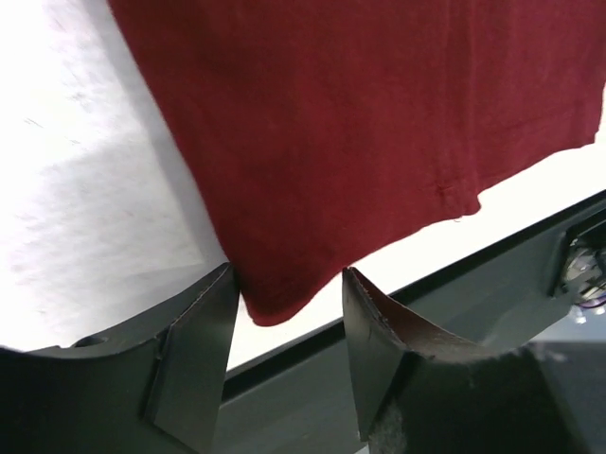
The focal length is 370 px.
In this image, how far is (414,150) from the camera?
15.7 centimetres

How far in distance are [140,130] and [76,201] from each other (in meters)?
0.029

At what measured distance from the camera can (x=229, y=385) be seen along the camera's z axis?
18.4cm

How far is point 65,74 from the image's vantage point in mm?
96

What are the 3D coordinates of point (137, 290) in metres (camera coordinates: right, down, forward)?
(-0.060, 0.022, 0.136)

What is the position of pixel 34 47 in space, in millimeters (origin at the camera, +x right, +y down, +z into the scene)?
(-66, -45, 91)

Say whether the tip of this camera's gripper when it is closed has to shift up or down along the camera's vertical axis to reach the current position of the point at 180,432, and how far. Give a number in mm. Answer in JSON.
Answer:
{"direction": "down", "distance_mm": 28}

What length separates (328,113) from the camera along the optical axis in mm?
130

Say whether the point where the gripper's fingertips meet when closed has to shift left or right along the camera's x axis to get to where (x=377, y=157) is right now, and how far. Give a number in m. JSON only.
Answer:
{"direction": "right", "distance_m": 0.035}

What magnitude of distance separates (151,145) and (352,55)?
2.82 inches

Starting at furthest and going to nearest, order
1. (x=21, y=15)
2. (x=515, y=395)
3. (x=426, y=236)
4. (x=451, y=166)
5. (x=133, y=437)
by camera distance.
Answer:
1. (x=426, y=236)
2. (x=451, y=166)
3. (x=21, y=15)
4. (x=133, y=437)
5. (x=515, y=395)

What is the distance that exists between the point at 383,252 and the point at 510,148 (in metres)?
0.083

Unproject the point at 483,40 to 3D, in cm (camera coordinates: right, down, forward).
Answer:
(7.3, -7.7, 14.8)

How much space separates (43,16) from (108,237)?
6.3cm

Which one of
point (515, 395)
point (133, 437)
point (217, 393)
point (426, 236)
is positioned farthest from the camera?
point (426, 236)

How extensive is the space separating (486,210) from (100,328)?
201 millimetres

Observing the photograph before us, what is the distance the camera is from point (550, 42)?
0.168m

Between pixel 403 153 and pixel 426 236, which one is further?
pixel 426 236

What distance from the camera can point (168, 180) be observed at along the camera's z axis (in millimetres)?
121

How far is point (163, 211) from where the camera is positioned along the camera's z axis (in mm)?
126

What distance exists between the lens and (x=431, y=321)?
244mm

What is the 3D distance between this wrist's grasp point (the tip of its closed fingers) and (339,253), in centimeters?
2.7

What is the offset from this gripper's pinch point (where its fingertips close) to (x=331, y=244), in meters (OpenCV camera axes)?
(0.018, -0.012, 0.009)

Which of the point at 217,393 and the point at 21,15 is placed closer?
the point at 21,15

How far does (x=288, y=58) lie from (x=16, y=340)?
0.422 ft

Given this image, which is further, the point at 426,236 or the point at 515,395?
the point at 426,236

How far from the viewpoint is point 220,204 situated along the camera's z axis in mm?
130
